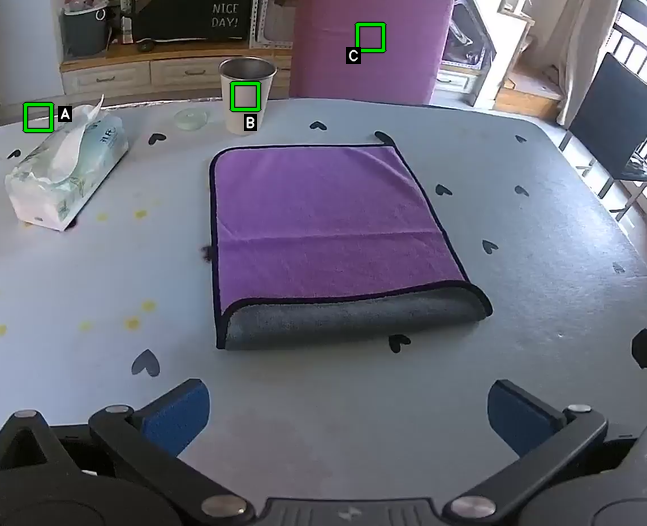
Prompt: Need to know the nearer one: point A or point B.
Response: point B

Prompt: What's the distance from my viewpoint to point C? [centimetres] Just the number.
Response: 178.4

